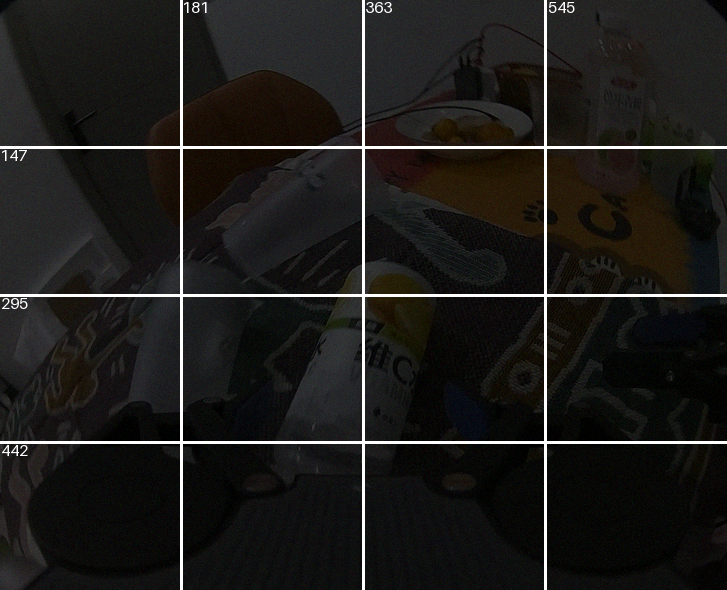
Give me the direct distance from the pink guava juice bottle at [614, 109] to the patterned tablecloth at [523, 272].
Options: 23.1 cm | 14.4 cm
23.1 cm
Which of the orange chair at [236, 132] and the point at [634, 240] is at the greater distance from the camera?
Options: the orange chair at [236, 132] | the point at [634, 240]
the orange chair at [236, 132]
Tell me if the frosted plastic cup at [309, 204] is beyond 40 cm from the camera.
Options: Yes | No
No
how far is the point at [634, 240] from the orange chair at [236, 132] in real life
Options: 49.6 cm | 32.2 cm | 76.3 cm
76.3 cm
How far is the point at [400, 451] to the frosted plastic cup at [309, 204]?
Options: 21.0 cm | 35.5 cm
21.0 cm
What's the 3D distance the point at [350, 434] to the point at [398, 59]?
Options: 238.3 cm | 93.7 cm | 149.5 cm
93.7 cm
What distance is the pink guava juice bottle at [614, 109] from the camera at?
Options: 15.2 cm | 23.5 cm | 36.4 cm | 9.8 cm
23.5 cm
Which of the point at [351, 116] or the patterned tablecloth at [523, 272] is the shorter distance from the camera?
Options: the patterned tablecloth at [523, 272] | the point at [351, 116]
the patterned tablecloth at [523, 272]
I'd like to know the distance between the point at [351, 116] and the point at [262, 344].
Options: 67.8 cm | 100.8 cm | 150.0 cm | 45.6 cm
100.8 cm
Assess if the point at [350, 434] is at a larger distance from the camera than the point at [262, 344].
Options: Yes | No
No
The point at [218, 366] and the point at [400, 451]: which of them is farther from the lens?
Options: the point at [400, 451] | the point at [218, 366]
the point at [218, 366]
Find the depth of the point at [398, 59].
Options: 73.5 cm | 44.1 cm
73.5 cm
